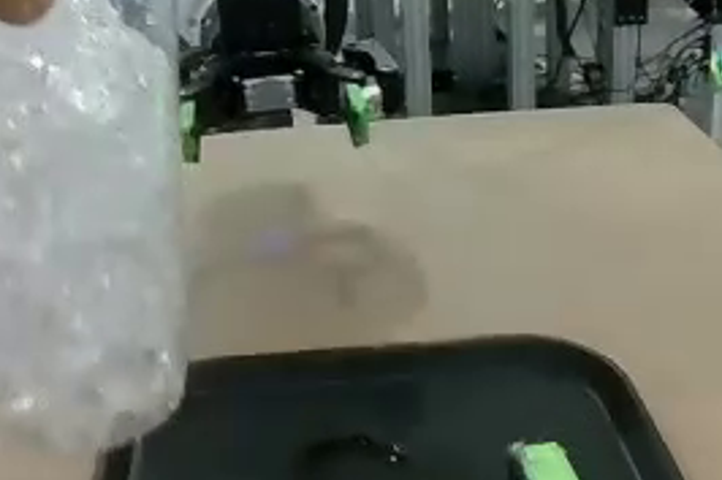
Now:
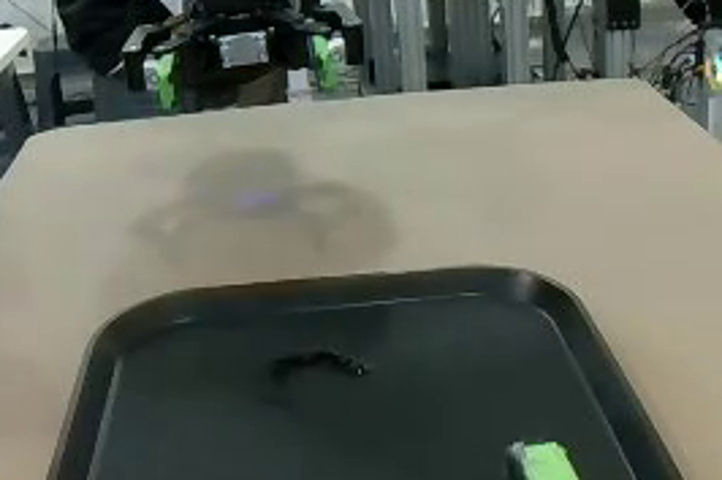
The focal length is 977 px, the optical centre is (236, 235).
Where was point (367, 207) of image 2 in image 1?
[395, 256]
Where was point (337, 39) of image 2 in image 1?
[372, 86]
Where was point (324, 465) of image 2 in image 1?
out of view
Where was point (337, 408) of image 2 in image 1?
out of view
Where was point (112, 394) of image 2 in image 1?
out of view
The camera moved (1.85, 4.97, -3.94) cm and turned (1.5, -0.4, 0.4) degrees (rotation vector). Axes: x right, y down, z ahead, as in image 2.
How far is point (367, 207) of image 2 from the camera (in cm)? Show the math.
Match in image 1: (395, 256)
Lens distortion: small
Corrected for the turn = (395, 256) rotated by (-1.5, 0.4, -0.4) degrees = (402, 281)
Disparity in y = 281 - 207 = 74 px
Pixels from centre = 281 - 235 = 46 px
Depth = (focal length · move down - pixels from centre · move ahead) / disparity = (977 · 4.97 - 46 · (-3.94)) / 74 = (4855.69 - (-181.24)) / 74 = 5036.93 / 74 = 68.1 cm
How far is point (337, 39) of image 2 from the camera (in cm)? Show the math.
Match in image 1: (372, 86)
Lens distortion: small
Corrected for the turn = (372, 86) rotated by (-1.5, 0.4, -0.4) degrees = (377, 111)
Disparity in y = 111 - 39 = 72 px
Pixels from centre = 111 - 235 = -124 px
Depth = (focal length · move down - pixels from centre · move ahead) / disparity = (977 · 4.97 - (-124) · (-3.94)) / 72 = (4855.69 - 488.56) / 72 = 4367.13 / 72 = 60.7 cm
